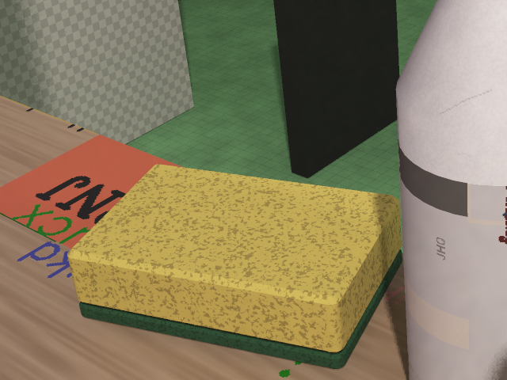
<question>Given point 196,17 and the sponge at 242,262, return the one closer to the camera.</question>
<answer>The sponge at 242,262</answer>
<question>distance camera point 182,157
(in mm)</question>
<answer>1796 millimetres</answer>
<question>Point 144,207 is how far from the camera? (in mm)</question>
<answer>399 millimetres</answer>
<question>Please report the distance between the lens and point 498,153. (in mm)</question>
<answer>265 millimetres</answer>
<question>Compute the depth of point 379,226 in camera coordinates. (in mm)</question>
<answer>372 millimetres</answer>
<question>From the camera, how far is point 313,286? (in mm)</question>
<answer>345 millimetres</answer>
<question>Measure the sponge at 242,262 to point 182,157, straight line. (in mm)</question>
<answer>1441 millimetres</answer>
